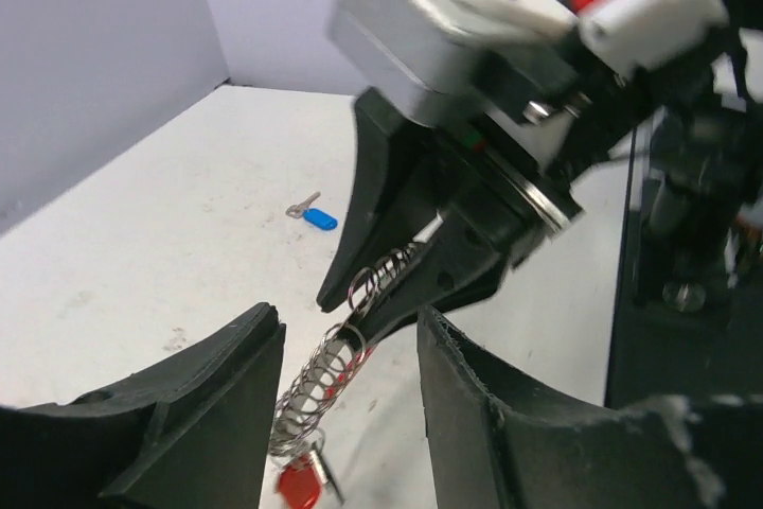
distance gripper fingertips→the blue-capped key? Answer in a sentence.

The gap is 15.3 inches.

